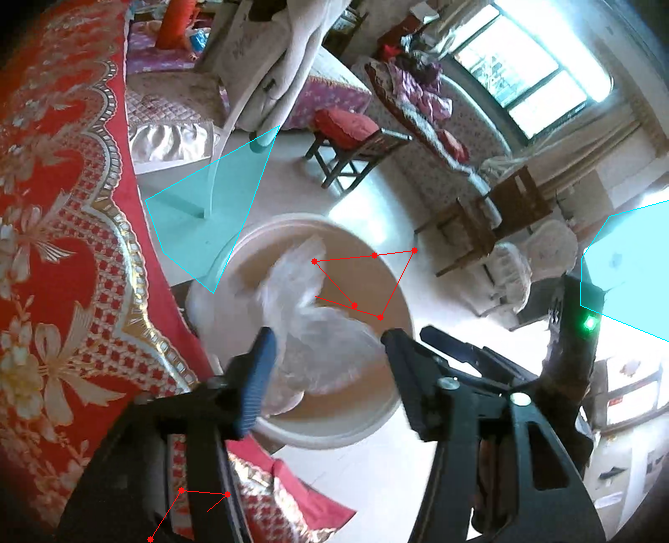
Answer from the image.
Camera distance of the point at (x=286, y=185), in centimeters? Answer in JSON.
{"answer_cm": 127}
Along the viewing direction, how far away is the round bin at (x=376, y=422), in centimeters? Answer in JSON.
{"answer_cm": 24}
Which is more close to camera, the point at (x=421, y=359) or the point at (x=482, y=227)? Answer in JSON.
{"answer": "point at (x=421, y=359)"}
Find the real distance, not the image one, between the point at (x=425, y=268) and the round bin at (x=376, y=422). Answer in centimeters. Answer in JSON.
{"answer_cm": 154}
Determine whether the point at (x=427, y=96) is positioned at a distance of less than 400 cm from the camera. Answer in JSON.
{"answer": true}
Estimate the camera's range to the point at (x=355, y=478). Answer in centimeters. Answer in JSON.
{"answer_cm": 82}
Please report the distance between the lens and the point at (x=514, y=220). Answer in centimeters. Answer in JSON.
{"answer_cm": 151}
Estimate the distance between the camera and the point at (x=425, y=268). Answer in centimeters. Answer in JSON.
{"answer_cm": 166}
